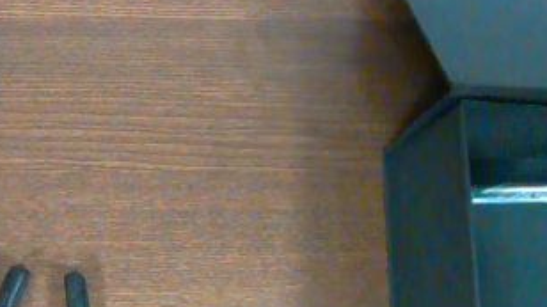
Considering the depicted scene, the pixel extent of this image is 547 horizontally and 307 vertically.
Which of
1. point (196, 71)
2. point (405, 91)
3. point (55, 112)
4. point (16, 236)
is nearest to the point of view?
point (16, 236)

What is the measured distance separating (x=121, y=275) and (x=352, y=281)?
13.7cm

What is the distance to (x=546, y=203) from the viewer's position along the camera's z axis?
0.40 m

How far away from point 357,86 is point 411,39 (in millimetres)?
52

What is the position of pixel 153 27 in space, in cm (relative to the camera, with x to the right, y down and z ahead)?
(-7.9, -8.2, 38.0)

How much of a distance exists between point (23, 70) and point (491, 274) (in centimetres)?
31.3

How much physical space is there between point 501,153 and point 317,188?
4.42 inches

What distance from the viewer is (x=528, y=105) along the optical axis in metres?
0.33

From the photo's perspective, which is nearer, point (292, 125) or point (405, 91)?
point (292, 125)

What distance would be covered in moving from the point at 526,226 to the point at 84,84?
0.29 m

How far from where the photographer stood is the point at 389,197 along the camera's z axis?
373 mm

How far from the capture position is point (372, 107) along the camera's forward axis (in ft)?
1.29

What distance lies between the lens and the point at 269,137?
37.1 centimetres

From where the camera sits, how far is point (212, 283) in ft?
1.09

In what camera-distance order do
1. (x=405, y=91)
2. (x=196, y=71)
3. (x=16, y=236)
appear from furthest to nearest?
(x=405, y=91) → (x=196, y=71) → (x=16, y=236)

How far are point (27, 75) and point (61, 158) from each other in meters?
0.06

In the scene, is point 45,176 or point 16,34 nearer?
point 45,176

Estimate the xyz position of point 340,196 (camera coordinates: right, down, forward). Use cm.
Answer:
(3.9, 2.7, 36.9)

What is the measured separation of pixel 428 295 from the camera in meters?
0.32

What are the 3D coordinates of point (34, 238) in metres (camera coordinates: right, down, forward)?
(-0.139, 0.049, 0.316)

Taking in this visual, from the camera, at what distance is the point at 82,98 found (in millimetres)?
352

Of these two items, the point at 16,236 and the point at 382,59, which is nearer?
the point at 16,236

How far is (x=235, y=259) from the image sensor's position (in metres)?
0.34
